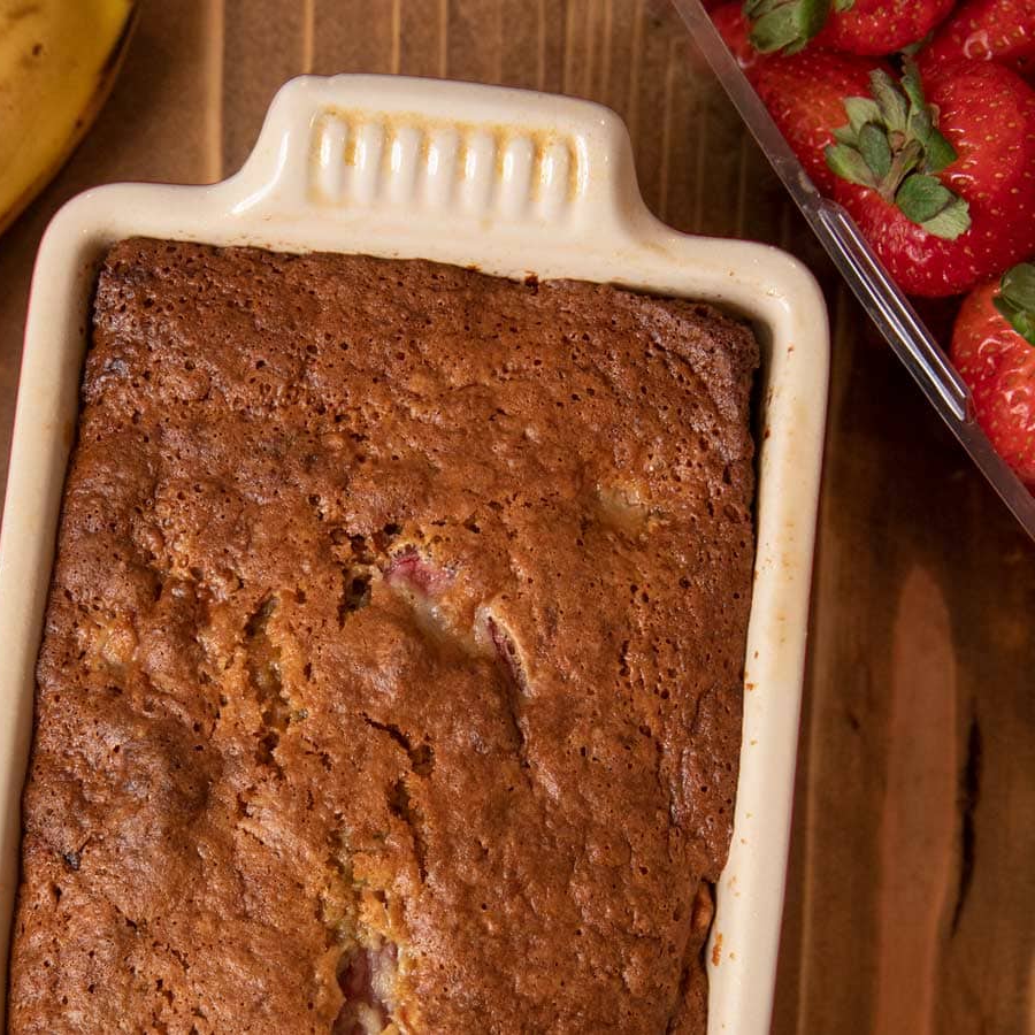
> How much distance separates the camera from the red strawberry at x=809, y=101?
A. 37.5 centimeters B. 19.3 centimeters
A.
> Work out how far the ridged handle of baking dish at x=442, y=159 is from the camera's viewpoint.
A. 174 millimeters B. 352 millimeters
B.
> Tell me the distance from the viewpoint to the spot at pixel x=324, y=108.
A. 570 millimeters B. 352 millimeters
B.
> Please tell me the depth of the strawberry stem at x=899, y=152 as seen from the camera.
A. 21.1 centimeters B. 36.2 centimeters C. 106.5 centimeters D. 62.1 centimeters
B.
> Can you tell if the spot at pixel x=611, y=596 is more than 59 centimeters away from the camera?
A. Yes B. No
B.
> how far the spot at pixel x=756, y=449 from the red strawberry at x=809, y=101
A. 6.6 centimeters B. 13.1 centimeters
A.
